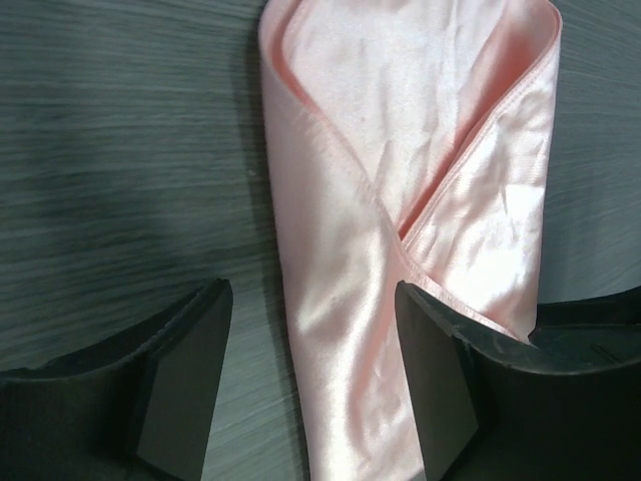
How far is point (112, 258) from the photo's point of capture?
0.13m

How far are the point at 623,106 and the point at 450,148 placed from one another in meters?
0.29

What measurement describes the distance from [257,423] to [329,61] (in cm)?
15.9

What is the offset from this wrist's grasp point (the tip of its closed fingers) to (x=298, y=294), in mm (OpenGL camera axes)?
(-6, -4, -18)

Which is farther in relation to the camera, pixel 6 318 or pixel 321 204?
pixel 321 204

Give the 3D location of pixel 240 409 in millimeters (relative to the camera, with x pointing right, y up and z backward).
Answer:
(-34, -71, -167)

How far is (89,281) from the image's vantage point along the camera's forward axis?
4.94 inches

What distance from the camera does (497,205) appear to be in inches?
9.74

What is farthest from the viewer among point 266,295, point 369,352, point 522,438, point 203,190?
point 369,352

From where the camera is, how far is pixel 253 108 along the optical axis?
5.93 inches

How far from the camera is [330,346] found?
178mm

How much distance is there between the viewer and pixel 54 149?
11.5 cm

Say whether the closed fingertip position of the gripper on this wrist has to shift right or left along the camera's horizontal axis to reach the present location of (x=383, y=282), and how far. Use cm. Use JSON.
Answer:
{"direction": "right", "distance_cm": 3.3}

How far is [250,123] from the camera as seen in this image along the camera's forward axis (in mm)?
151

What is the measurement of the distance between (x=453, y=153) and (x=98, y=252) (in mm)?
184

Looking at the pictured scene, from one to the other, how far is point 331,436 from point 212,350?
0.10 meters

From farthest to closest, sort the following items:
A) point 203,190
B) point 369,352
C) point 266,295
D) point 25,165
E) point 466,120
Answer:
point 466,120, point 369,352, point 266,295, point 203,190, point 25,165

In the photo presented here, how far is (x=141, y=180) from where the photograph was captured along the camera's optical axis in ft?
0.43

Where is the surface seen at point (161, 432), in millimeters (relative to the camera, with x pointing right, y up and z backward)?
(-34, -41, -83)

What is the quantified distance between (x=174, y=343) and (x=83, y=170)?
0.220 feet

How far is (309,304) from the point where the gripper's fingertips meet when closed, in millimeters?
23

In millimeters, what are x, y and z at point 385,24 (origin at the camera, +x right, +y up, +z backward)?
(29, 100, -180)

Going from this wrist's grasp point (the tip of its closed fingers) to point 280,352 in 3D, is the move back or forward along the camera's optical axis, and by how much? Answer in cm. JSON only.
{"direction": "forward", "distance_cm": 2.7}

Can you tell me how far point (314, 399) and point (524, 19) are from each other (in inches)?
10.03

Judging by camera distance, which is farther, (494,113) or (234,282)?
(494,113)

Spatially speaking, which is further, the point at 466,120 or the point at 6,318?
the point at 466,120

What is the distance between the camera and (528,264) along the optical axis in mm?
273
